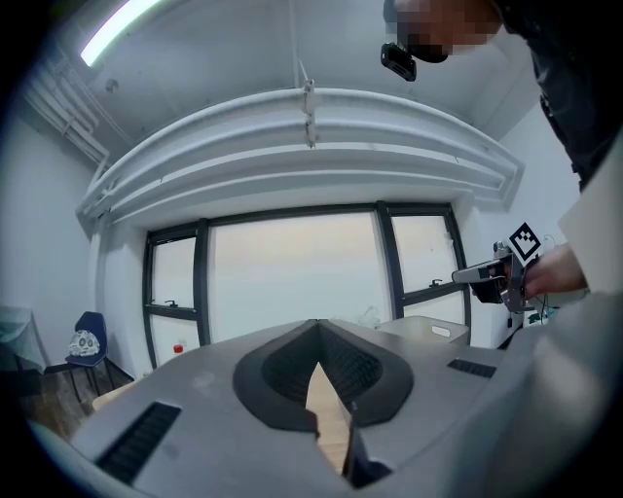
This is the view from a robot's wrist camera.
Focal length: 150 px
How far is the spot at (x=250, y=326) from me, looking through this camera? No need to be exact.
42 inches

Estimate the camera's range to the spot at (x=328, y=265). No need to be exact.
46 inches

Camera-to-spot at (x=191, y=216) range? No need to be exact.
43 inches

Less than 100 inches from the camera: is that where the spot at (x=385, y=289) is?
yes

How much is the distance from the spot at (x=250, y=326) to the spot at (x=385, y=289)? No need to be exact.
45 inches

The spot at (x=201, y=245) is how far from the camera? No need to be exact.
45 inches

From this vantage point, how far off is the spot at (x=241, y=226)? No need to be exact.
49 inches

